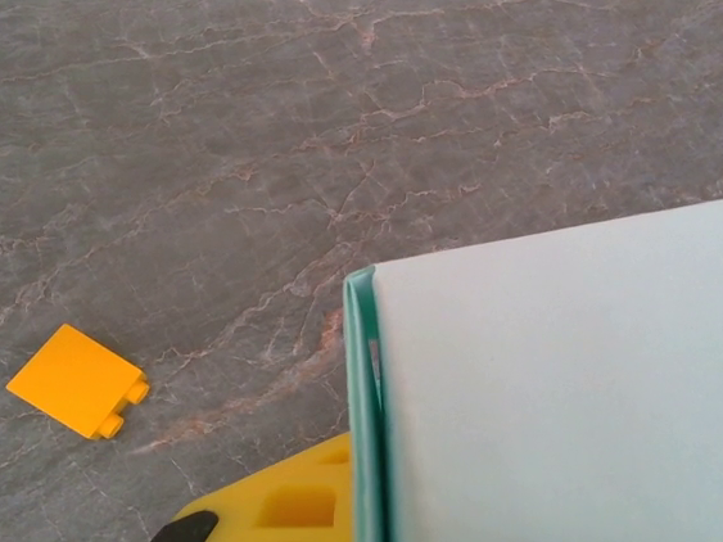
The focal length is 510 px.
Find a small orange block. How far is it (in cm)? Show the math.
Location: (75, 380)
Opposite edges: (34, 355), (121, 409)
Size in pixels = √((121 − 34)² + (409 − 355)²) = 102 px
Actual size ≈ 4.1 cm
Distance = focal length × actual size / size in pixels = 510 × 4.1 / 102 = 20.5 cm
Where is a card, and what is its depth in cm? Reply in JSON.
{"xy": [590, 400], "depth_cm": 4.8}
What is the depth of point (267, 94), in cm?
29.5
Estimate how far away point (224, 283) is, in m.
0.249
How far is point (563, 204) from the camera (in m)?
0.327
